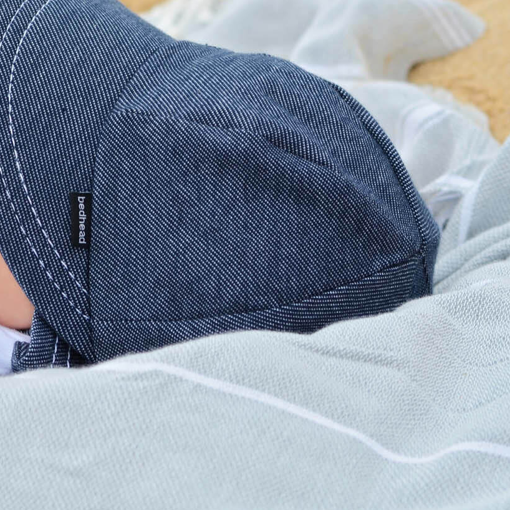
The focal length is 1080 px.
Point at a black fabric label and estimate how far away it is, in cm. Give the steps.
Position in the image: (80, 219)
Edge pixels: (80, 247), (81, 192)
Apparent size = √((81 − 80)² + (247 − 192)²) = 55 px
True size ≈ 2.2 cm
Depth = focal length × true size ÷ apparent size = 1080 × 2.2 ÷ 55 = 43.2 cm
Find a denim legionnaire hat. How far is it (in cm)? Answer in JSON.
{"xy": [173, 182], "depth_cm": 42.2}
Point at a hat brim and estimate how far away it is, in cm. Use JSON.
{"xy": [47, 125], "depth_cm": 43.9}
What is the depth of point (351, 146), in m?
0.435
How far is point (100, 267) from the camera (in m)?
0.431
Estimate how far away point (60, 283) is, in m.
0.436
